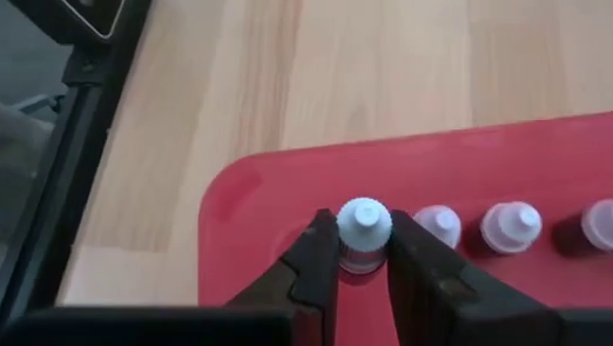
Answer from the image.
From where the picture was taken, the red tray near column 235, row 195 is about 19cm away.
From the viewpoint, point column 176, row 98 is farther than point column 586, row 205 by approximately 5cm.
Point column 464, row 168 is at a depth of 17cm.
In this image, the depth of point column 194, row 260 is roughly 18cm.
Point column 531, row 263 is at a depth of 16cm.
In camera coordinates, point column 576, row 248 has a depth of 16cm.
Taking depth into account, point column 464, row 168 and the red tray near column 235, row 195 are 11cm apart.
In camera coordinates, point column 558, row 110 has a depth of 18cm.
